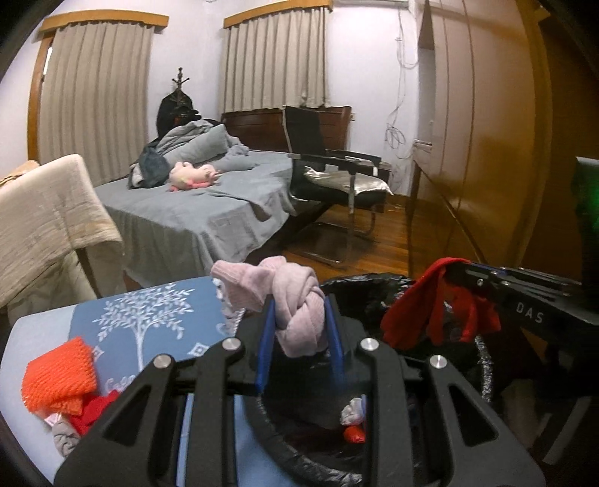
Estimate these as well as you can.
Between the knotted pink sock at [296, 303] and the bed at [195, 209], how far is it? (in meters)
approximately 0.896 meters
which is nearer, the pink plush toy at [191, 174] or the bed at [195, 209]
the bed
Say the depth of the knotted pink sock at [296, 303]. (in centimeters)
approximately 11.3 centimeters
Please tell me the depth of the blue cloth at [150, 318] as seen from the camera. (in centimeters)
approximately 31.1 centimeters
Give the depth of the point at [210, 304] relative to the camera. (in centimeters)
approximately 36.6 centimeters
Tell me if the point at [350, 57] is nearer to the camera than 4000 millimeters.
yep
